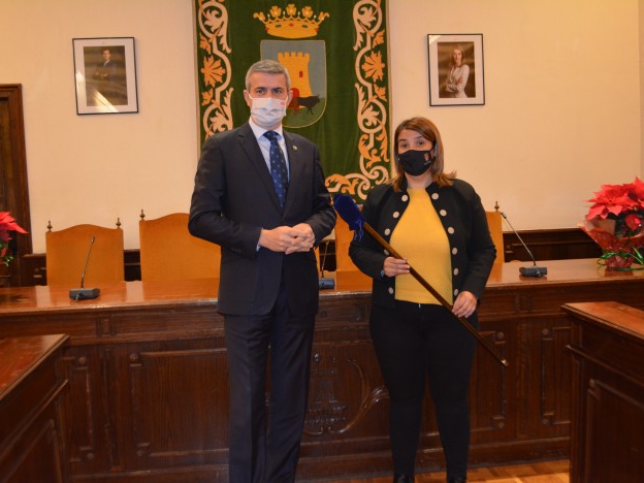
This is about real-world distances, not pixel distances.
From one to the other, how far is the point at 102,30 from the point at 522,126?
3.36 metres

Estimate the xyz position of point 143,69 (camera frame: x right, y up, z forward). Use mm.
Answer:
(-1359, 1312, 4713)

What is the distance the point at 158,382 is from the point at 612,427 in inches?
66.5

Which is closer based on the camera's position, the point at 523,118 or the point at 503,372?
the point at 503,372

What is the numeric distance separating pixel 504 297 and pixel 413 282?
76cm

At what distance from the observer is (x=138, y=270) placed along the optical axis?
4.78 metres

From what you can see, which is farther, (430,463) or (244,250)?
(430,463)

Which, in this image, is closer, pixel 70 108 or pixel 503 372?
pixel 503 372

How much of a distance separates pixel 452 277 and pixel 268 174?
0.72 metres

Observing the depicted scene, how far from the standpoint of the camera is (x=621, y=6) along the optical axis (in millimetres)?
4959

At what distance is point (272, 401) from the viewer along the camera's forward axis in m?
2.09

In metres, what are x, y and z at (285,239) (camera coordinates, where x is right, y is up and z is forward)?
(-0.11, 0.00, 1.89)

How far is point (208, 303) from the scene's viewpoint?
8.18 feet

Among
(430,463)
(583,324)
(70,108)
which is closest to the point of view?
(583,324)

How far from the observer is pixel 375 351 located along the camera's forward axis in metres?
2.38

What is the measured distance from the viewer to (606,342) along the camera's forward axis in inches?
65.6

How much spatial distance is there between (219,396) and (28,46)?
3433 mm

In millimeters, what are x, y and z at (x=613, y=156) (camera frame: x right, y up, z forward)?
(2412, 704, 5046)

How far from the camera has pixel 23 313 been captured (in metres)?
2.43

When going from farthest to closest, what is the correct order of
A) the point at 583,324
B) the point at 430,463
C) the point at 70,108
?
the point at 70,108 → the point at 430,463 → the point at 583,324

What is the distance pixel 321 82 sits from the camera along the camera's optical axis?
15.7 ft

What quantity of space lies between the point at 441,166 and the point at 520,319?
933mm

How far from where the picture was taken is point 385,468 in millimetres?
2627
